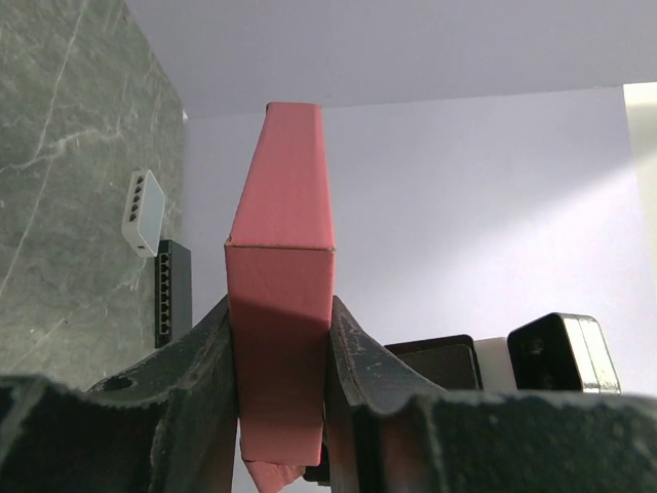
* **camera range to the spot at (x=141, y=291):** 589 millimetres.
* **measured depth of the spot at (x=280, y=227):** 106 millimetres.
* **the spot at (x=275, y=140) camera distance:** 154 millimetres.
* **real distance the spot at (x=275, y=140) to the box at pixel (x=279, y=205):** 48 millimetres.
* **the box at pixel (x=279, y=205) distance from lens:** 115 millimetres.
